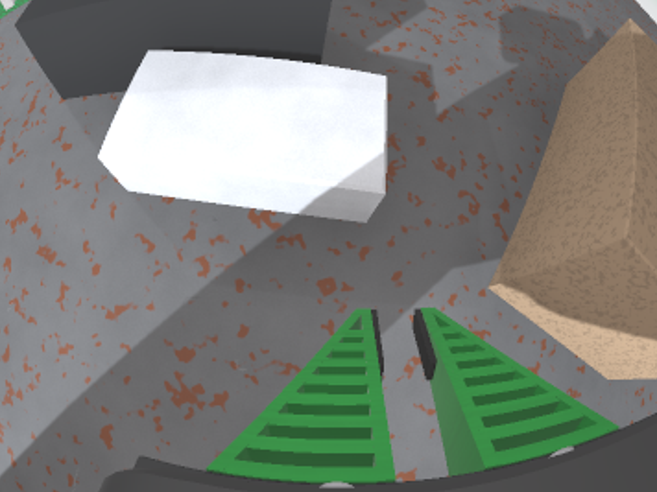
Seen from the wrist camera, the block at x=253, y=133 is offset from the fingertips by 1.9 inches left.
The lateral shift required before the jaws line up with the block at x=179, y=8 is 3.3 inches left.
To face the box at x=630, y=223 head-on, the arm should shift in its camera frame up.
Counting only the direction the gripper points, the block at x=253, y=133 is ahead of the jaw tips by 1.4 inches.
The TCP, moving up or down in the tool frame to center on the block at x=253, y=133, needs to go 2.0 inches up.
